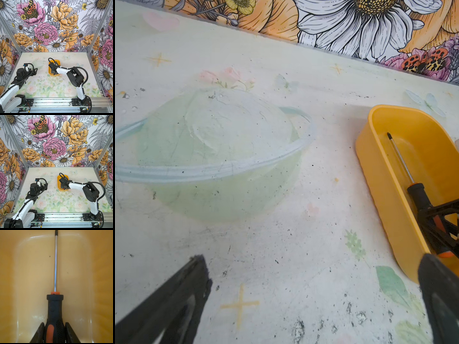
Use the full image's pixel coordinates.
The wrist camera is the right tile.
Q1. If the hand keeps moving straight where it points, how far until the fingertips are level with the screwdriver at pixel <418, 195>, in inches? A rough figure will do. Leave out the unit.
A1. 8

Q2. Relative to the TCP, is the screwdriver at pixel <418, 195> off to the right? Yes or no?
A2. Yes

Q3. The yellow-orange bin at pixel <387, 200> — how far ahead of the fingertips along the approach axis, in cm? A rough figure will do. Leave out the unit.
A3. 16

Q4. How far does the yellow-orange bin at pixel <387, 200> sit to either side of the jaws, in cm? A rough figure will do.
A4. 10 to the right

